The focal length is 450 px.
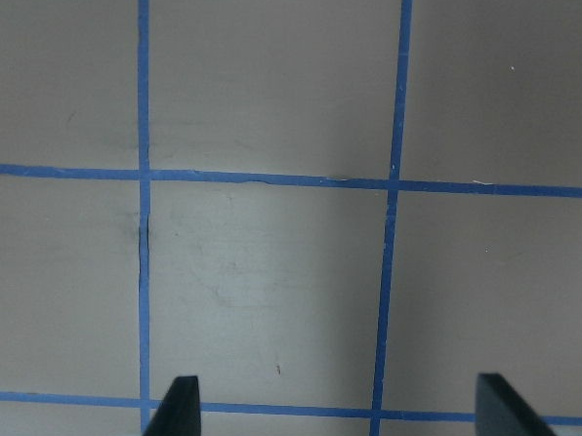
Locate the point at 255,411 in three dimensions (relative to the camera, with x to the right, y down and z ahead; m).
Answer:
(-0.037, 0.202, 0.472)

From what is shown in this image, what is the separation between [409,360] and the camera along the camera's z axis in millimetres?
459

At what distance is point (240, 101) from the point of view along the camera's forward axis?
428 mm

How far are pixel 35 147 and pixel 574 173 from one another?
51.9cm

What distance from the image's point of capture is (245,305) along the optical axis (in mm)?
456

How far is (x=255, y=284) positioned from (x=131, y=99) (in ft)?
0.702

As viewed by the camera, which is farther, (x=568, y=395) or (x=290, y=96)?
(x=568, y=395)

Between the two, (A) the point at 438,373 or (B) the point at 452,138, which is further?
(A) the point at 438,373

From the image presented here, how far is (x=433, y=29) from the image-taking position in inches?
16.30

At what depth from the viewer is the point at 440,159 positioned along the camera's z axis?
0.430 metres

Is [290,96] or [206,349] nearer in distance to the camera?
[290,96]

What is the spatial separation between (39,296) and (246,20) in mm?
339

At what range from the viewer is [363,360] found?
1.510 feet

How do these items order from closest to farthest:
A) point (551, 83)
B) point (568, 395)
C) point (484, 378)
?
point (484, 378)
point (551, 83)
point (568, 395)

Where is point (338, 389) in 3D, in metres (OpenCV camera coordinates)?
(0.049, 0.178, 0.466)

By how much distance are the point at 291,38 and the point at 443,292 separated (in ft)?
0.939

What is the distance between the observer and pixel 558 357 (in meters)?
0.454

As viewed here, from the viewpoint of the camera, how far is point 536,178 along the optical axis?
43.0cm

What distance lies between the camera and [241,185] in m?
0.439

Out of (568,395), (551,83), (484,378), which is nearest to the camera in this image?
(484,378)

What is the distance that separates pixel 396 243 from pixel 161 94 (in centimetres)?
26.7

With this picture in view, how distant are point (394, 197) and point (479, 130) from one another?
0.333 feet

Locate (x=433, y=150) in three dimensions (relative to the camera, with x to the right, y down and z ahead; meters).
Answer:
(0.136, -0.064, 0.429)
